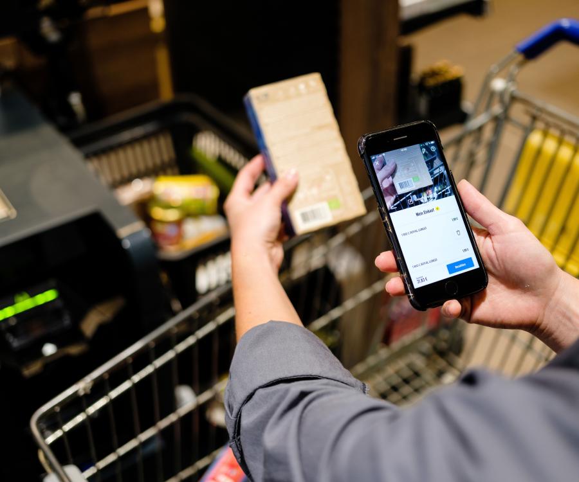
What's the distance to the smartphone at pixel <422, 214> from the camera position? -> About 67.7 cm
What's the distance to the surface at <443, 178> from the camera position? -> About 68.3 cm
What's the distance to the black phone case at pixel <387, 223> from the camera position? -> About 66.7 cm
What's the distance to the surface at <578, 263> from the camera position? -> About 90.6 cm
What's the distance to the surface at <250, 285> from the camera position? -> About 66.1 cm
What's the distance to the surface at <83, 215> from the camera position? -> About 73.8 cm
